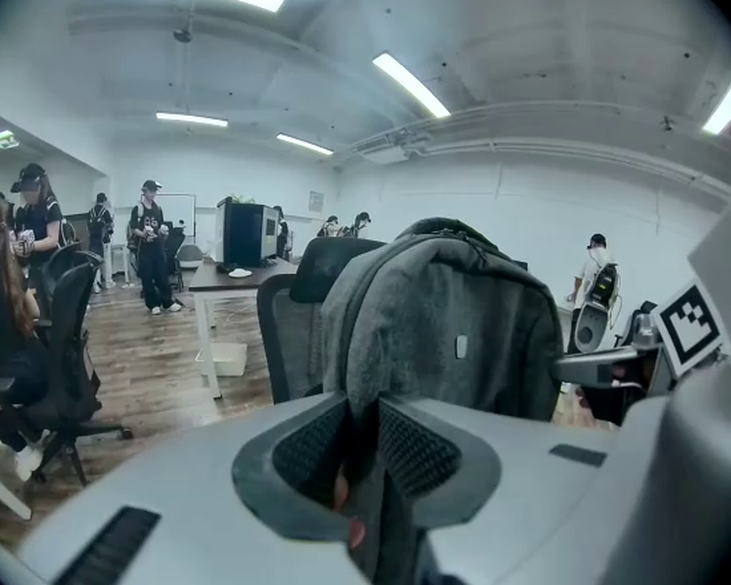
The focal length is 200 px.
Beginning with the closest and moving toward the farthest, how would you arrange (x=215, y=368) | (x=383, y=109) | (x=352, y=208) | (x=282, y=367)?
(x=282, y=367) → (x=215, y=368) → (x=383, y=109) → (x=352, y=208)

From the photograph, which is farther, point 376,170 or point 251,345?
point 376,170

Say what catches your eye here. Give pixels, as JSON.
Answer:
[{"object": "backpack", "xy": [447, 326]}]

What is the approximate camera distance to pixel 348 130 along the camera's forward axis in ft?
12.57

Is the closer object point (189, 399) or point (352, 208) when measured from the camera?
point (189, 399)

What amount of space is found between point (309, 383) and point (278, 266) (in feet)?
4.45

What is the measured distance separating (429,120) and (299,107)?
254.4cm

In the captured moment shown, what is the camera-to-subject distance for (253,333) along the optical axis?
1984 millimetres

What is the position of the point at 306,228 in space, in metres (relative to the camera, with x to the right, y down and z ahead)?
(-1.728, -1.894, 5.562)

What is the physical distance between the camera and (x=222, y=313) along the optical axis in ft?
7.47

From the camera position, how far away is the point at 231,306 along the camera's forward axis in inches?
99.01

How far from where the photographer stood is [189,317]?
198.5cm

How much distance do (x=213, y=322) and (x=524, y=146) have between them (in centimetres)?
463.1

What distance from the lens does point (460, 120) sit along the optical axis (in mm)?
2489

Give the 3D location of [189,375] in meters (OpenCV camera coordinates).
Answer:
(-1.353, 0.652, 1.175)

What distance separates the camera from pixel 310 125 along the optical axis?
3617mm

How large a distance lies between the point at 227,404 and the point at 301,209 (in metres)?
5.33

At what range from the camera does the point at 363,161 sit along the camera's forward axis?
4.97 m
